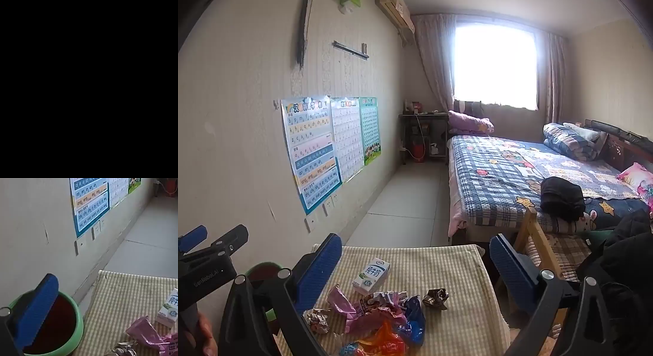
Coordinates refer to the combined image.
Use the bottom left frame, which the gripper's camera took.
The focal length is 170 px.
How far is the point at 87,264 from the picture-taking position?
1065mm

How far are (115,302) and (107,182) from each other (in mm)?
798

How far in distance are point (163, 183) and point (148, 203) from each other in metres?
0.49

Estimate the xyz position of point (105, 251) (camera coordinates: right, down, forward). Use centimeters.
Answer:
(12.2, -11.7, 126.0)

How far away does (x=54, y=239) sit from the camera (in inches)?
28.97

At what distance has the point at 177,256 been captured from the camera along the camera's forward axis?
1.26 metres

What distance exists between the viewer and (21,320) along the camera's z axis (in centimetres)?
7.9

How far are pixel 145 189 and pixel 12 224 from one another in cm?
178.6

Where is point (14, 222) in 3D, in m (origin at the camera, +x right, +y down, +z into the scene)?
(-0.255, -0.130, 0.527)

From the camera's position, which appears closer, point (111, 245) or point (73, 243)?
point (73, 243)

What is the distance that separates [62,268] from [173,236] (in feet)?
3.74

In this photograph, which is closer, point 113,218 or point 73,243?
point 73,243

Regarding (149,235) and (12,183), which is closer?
(12,183)

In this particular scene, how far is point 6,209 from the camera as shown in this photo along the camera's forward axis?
1.578 feet

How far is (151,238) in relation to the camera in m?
1.49

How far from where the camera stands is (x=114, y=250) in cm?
138.0

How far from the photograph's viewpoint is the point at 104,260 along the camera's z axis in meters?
1.26
